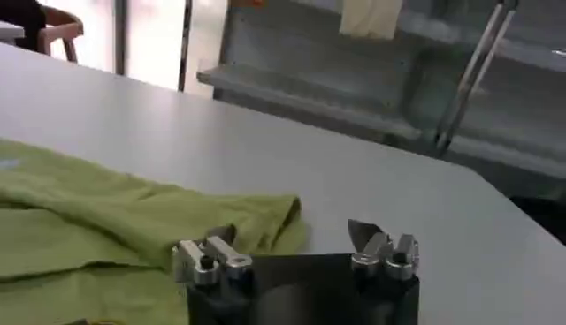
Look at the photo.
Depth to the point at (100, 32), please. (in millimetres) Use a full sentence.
Along the camera's viewing axis, the point at (100, 32) is 1745 millimetres out.

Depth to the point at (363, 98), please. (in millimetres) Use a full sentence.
Along the camera's viewing axis, the point at (363, 98) is 1433 millimetres out.

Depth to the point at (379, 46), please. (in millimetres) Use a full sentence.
Along the camera's viewing axis, the point at (379, 46) is 1367 millimetres out.

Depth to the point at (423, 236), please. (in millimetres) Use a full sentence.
Along the camera's viewing axis, the point at (423, 236) is 332 millimetres out.

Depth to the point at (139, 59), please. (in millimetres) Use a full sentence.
Along the camera's viewing axis, the point at (139, 59) is 1757 millimetres out.

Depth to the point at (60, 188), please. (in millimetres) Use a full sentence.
Along the camera's viewing axis, the point at (60, 188) is 254 millimetres out.

